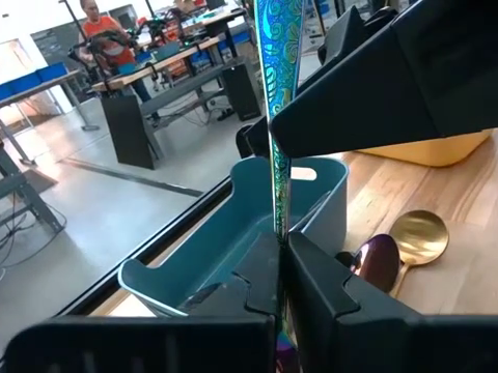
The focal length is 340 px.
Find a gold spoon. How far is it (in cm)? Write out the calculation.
Pixel: (418, 232)
Edge pixels: (390, 229), (423, 264)
Apparent size = sqrt((423 - 390)^2 + (264 - 229)^2) = 48 px
Actual size ≈ 4.0 cm
Depth = focal length * actual size / apparent size = 340 * 4.0 / 48 = 28.3 cm
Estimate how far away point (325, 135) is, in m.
0.086
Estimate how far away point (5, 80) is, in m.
4.365
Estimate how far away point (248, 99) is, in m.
3.621
